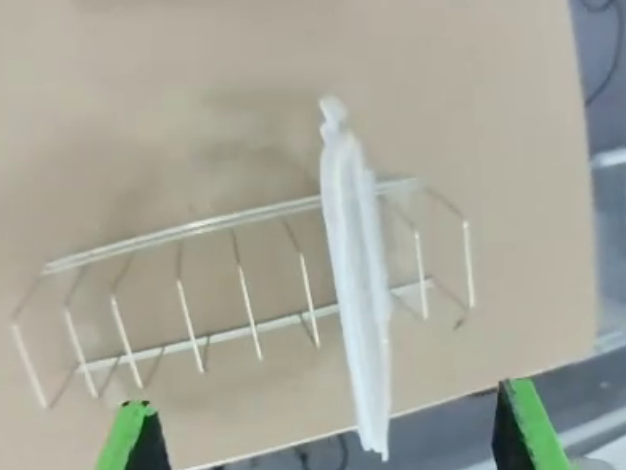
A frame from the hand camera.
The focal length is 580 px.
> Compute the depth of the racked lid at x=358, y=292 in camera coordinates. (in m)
0.30
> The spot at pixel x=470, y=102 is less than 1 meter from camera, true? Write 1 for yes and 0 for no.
1
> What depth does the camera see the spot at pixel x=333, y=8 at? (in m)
0.42
